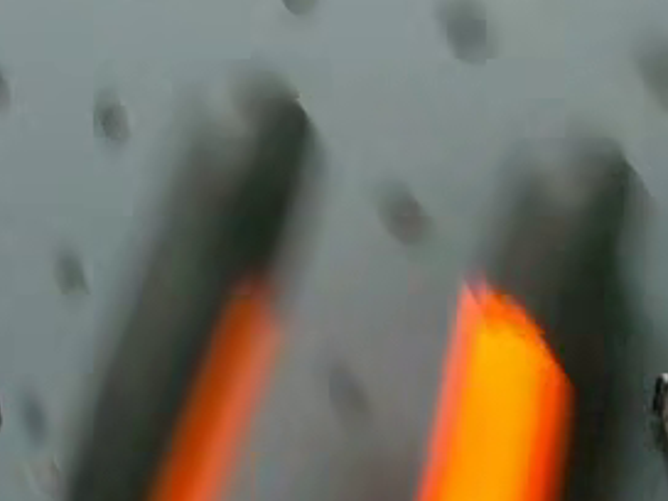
Quick one: depth of the surface at (502, 229)?
[A] 29 millimeters [B] 59 millimeters [C] 119 millimeters
[C] 119 millimeters
Quick one: depth of the surface at (610, 249)?
[A] 57 millimeters [B] 114 millimeters
[B] 114 millimeters
Quick one: depth of the surface at (45, 322)?
[A] 308 millimeters [B] 148 millimeters
[B] 148 millimeters
Quick one: depth of the surface at (401, 38)?
[A] 127 millimeters [B] 64 millimeters
[A] 127 millimeters
Quick one: depth of the surface at (570, 106)?
[A] 117 millimeters [B] 238 millimeters [C] 58 millimeters
[A] 117 millimeters
Quick one: depth of the surface at (531, 15)?
[A] 216 millimeters [B] 120 millimeters
[B] 120 millimeters
Depth reading at the surface at (146, 106)?
[A] 208 millimeters [B] 142 millimeters
[B] 142 millimeters
